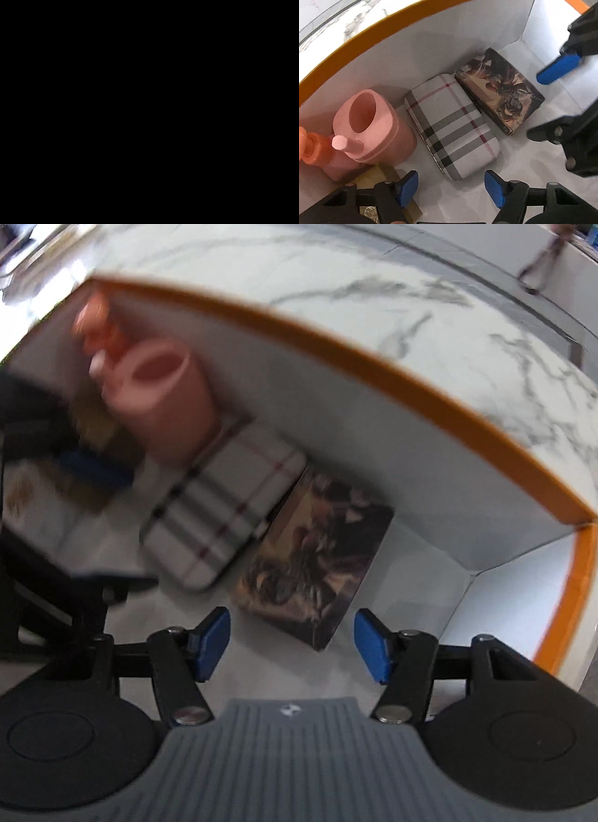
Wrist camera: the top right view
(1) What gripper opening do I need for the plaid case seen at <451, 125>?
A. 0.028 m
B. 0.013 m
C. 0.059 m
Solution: C
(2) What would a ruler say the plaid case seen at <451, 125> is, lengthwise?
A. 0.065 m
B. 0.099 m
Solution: B
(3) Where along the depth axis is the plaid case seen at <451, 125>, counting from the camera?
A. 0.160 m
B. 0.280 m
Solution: A
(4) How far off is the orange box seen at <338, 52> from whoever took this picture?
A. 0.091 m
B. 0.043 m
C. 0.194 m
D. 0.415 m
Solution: A
